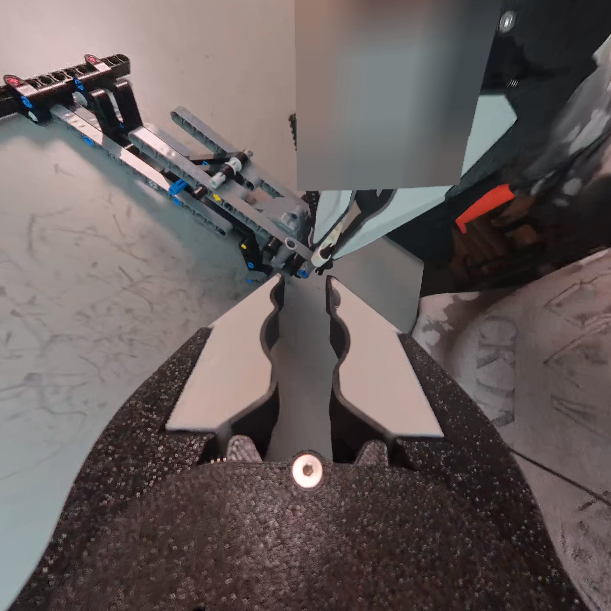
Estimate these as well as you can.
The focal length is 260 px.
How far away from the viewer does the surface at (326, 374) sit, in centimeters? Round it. The z-distance from the camera to the surface at (326, 374) is 20 cm.
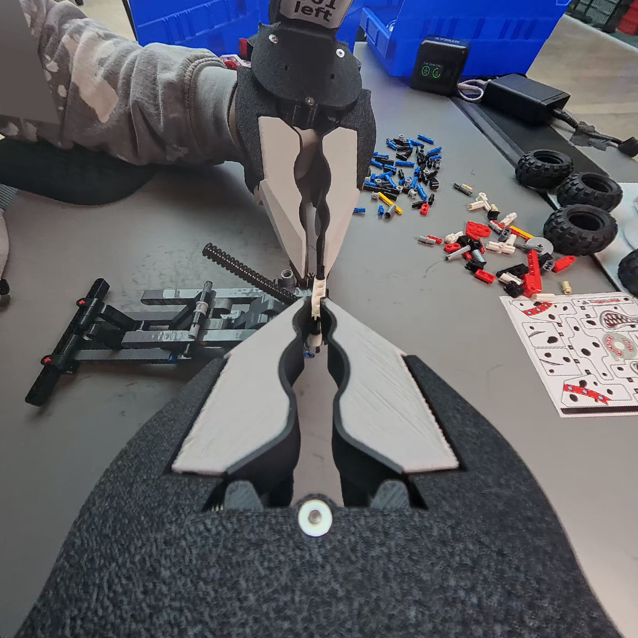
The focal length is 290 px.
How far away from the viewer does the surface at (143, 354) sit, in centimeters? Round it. The z-distance from the camera to the surface at (143, 354) is 19 cm.
